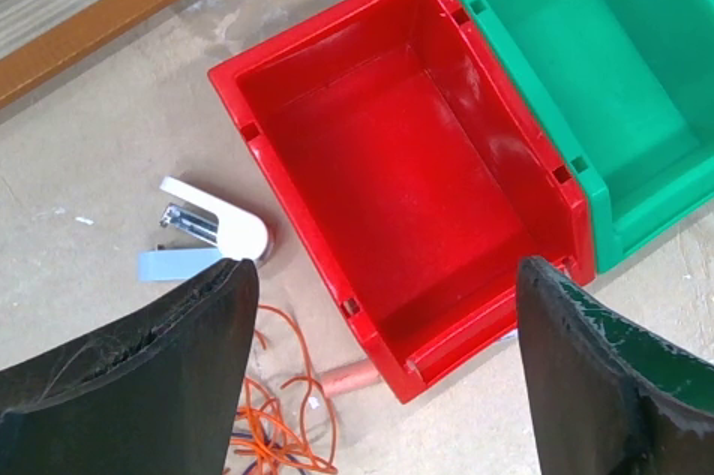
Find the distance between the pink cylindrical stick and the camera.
34.3 cm
